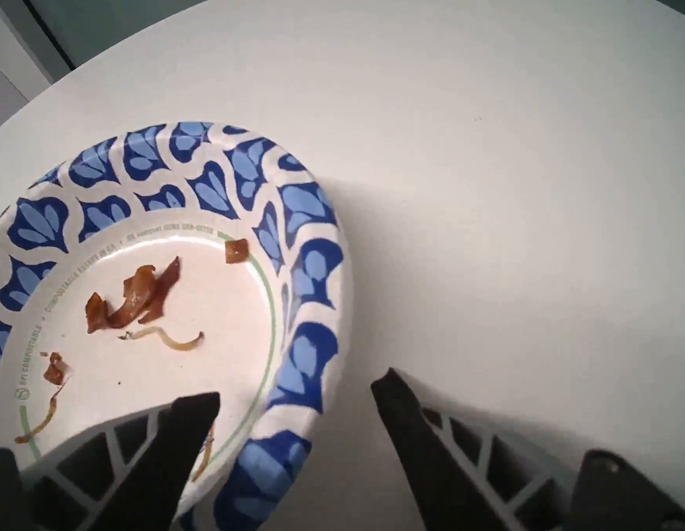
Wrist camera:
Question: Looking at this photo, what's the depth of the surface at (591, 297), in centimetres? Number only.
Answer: 12.7

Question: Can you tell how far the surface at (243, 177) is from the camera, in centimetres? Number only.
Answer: 14.9

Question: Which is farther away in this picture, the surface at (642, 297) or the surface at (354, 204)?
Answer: surface at (354, 204)

